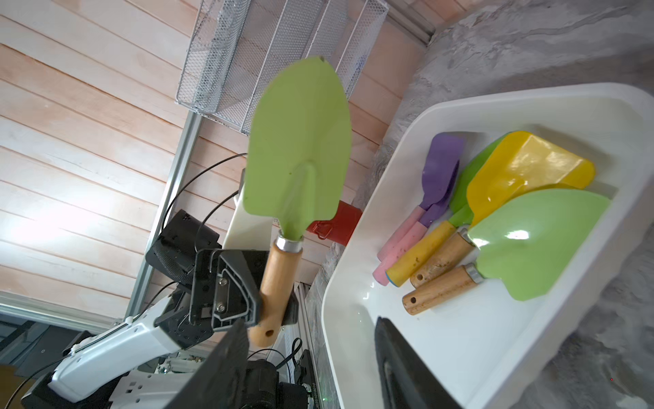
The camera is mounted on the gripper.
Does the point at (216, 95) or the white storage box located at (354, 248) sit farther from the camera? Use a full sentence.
Of the two, the point at (216, 95) and the white storage box located at (354, 248), the farther is the point at (216, 95).

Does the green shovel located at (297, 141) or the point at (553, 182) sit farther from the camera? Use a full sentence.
Of the two, the green shovel located at (297, 141) and the point at (553, 182), the farther is the point at (553, 182).

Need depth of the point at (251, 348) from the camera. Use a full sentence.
Looking through the camera, the point at (251, 348) is about 47.2 cm away.

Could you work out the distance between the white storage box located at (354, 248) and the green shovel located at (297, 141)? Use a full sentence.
The white storage box located at (354, 248) and the green shovel located at (297, 141) are 27.9 cm apart.

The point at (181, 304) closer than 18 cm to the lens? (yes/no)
no

